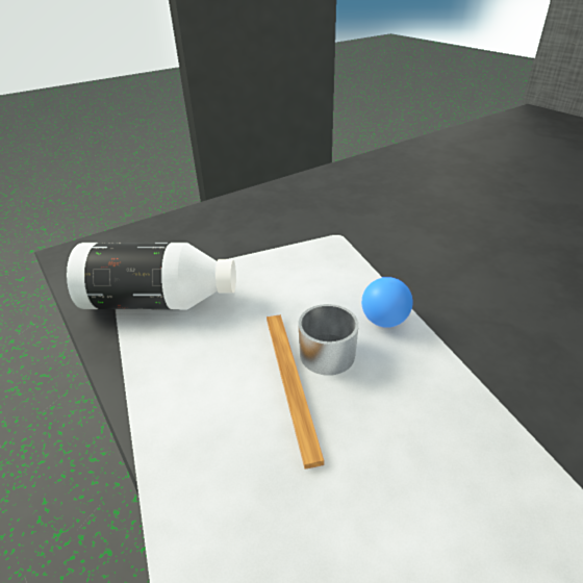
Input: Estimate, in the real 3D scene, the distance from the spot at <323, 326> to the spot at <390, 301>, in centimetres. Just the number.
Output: 6
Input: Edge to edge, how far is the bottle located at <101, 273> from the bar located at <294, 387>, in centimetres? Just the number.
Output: 4
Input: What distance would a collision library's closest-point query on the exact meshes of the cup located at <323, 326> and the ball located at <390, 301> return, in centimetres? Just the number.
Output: 2
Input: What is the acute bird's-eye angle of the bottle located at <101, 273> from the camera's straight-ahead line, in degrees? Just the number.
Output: 87
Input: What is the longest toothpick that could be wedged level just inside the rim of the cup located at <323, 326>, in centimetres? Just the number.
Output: 4
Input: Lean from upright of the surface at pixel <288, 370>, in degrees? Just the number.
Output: 90
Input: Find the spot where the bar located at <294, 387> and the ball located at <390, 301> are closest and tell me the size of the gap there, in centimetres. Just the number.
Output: 7
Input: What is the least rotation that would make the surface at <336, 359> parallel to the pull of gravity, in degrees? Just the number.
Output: 1
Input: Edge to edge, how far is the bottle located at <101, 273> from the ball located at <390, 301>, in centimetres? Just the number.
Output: 11
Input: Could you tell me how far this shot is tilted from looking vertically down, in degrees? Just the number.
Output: 52
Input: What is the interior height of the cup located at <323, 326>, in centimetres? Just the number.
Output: 3
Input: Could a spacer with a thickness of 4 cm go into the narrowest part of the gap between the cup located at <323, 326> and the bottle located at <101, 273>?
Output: yes
